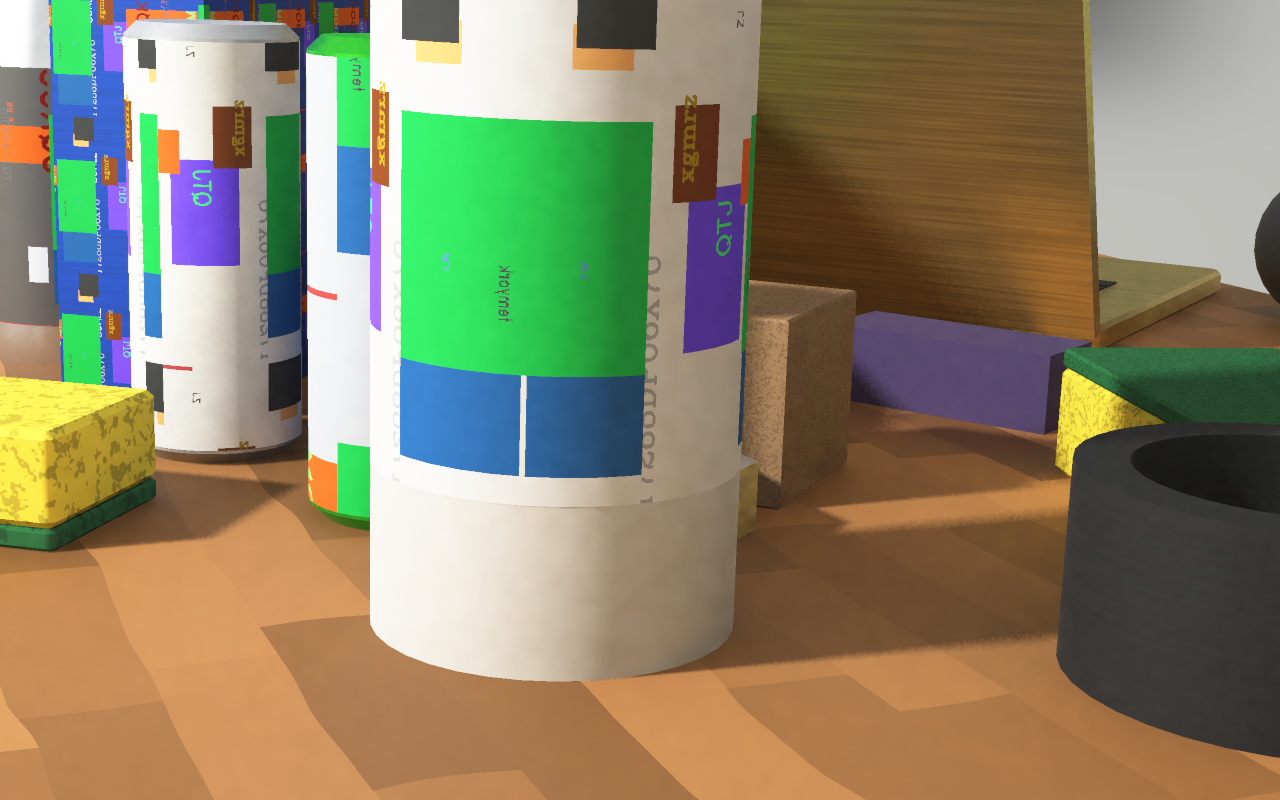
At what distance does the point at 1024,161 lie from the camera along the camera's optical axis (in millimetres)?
783

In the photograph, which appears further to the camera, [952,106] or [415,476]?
[952,106]

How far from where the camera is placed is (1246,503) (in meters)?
0.471

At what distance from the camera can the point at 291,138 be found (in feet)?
1.928

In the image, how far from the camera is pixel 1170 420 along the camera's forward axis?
0.534 metres

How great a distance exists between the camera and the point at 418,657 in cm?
43.3

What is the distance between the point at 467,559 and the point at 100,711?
0.272 feet

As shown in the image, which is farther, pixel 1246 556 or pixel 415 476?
pixel 415 476

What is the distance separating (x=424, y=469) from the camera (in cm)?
42.2

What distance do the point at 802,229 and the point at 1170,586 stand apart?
47.1cm

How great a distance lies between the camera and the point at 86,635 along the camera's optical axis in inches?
17.40

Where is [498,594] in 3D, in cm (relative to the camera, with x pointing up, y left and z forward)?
(-4.3, 3.1, 42.0)

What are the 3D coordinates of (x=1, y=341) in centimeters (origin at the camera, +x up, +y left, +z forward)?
(2.2, 24.4, 73.3)

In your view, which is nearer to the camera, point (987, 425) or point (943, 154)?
point (987, 425)

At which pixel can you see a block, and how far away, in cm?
(960,370), 68.4 cm

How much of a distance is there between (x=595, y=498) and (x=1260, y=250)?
0.581 metres

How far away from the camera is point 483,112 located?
15.68 inches

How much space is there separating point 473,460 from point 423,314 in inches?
1.32
